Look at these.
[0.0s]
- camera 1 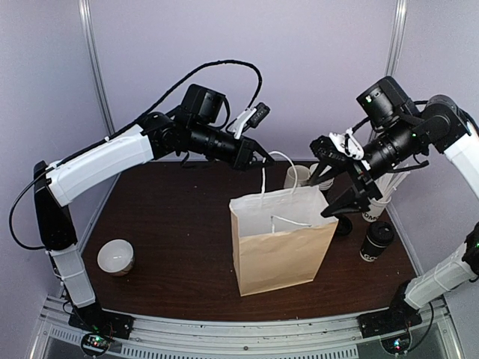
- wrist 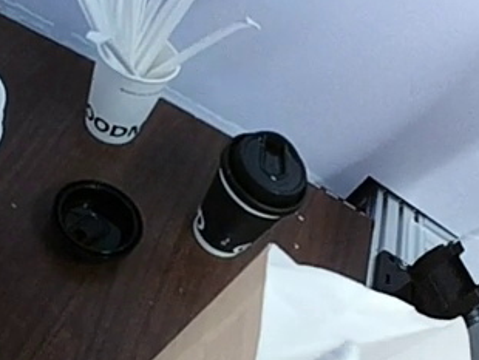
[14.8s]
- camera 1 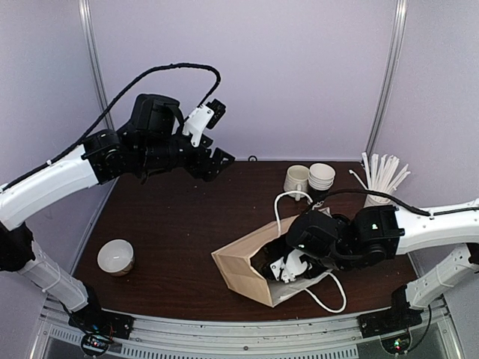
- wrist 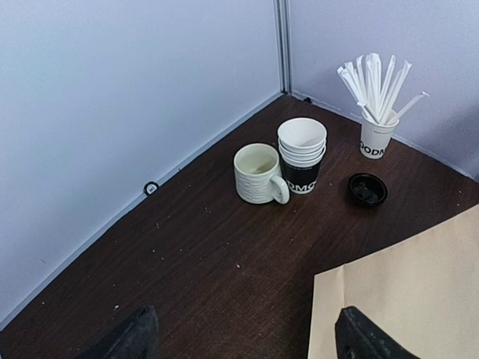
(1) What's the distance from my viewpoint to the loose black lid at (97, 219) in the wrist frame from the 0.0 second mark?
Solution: It's roughly 494 millimetres from the lens.
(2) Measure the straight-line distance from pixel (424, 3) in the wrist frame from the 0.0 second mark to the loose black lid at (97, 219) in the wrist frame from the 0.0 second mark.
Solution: The distance is about 431 millimetres.
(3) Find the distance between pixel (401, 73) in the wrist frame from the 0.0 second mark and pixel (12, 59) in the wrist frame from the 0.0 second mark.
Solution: 476 millimetres
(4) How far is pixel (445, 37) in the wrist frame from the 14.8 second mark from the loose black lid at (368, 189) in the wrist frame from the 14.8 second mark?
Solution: Somewhere around 404 millimetres.
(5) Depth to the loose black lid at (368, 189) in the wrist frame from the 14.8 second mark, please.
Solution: Its depth is about 526 millimetres.
